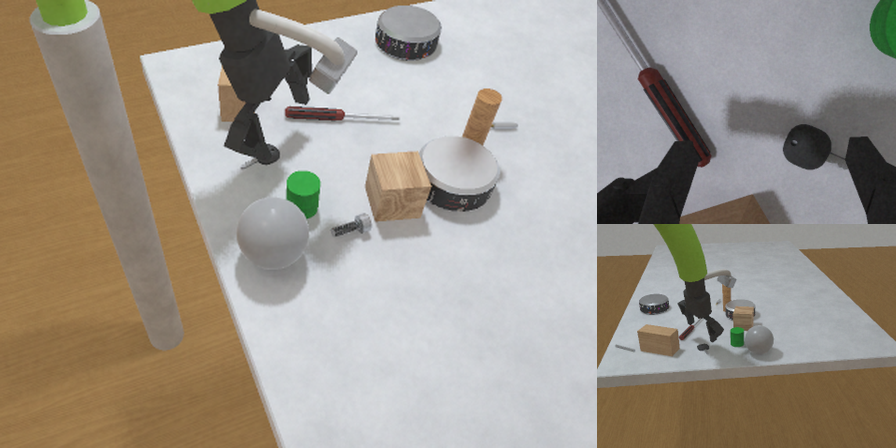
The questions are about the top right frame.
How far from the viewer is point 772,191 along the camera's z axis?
16.8 centimetres

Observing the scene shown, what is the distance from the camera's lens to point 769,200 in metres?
0.171

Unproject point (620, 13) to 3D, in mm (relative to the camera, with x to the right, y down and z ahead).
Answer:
(-75, -59, 160)

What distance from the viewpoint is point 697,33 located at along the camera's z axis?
0.149 m

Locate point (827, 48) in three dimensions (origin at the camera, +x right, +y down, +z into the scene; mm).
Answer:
(43, -34, 130)

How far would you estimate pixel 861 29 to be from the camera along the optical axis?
0.400ft

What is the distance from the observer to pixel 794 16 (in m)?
0.130

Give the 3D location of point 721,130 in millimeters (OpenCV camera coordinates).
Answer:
(-16, 13, 165)

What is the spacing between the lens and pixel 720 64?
0.151 metres

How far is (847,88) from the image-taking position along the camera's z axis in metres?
0.132

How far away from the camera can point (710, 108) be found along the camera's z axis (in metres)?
0.162

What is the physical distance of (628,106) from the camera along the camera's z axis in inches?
7.11
